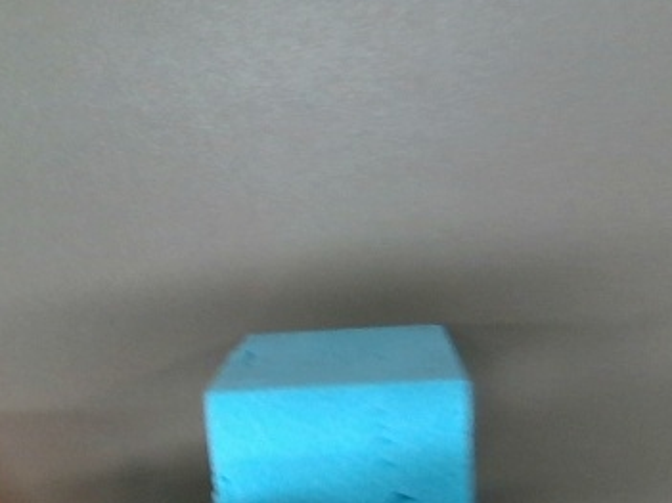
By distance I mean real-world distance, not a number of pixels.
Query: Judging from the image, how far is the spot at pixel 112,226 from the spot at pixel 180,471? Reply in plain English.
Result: The spot at pixel 112,226 and the spot at pixel 180,471 are 0.078 meters apart.
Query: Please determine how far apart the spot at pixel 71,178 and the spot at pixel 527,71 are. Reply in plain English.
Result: The spot at pixel 71,178 and the spot at pixel 527,71 sit about 0.137 meters from each other.
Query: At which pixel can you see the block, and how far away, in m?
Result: 341,479, 0.167 meters
